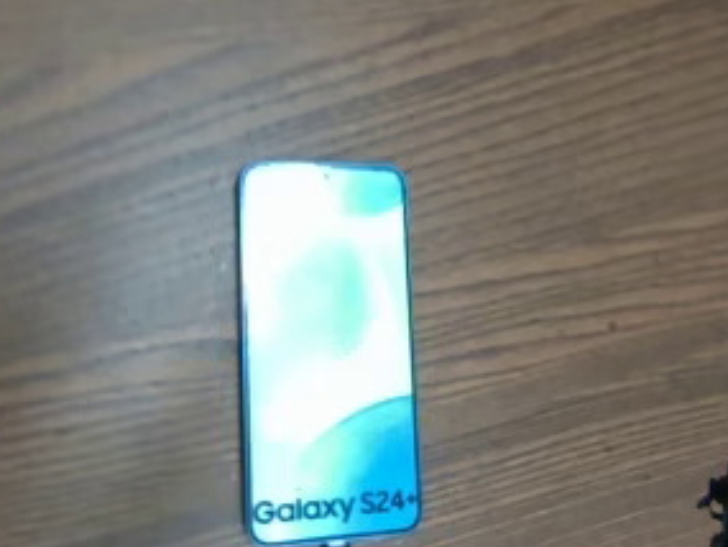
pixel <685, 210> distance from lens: 17.0in.
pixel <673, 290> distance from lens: 16.7in.
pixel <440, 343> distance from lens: 15.0in.
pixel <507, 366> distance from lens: 15.4in.
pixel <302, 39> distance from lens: 14.7in.
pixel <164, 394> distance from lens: 13.4in.
